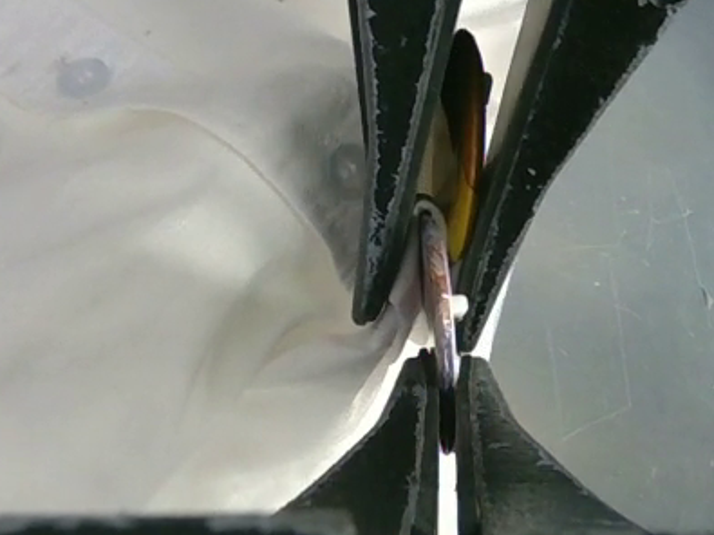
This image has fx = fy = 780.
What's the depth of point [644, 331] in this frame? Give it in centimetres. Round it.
44 cm
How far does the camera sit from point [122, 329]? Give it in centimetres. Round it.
25 cm
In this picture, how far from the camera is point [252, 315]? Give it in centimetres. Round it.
25 cm
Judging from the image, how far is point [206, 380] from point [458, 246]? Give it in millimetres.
139 mm
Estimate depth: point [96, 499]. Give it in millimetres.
238 mm
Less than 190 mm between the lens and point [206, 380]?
nope
